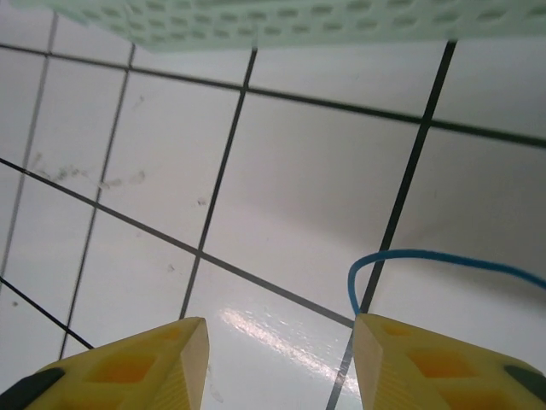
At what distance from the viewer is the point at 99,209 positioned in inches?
9.59

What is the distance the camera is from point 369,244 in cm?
15.9

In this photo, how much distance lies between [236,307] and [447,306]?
10.7 cm

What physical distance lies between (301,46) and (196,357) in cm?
15.5

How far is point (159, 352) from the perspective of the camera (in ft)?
0.231

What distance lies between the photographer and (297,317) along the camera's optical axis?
0.572ft

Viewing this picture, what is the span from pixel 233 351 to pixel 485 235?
0.462 ft

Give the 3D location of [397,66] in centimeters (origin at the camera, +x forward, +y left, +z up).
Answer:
(15.6, -5.8, 6.6)

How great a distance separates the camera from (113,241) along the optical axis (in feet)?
0.774

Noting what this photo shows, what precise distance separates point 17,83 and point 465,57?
13.68 inches

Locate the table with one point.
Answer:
[128, 171]

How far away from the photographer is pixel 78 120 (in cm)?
25.7

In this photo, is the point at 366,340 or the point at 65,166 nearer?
the point at 366,340

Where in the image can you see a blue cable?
[426,254]

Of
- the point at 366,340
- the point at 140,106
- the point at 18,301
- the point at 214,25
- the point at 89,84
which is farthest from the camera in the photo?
the point at 18,301

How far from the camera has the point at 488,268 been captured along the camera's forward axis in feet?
0.453

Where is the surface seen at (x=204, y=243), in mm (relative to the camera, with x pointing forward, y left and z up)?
(201, 41, -21)

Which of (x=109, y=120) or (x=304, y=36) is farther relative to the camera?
(x=109, y=120)

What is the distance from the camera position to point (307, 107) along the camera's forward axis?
17.5cm
